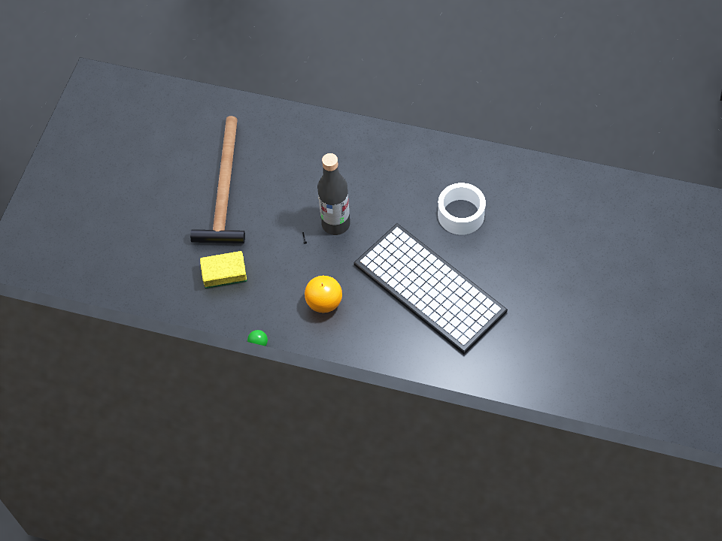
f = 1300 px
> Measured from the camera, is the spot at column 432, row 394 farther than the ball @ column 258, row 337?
no
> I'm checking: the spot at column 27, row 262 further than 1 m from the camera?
yes
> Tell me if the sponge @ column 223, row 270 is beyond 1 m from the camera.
yes
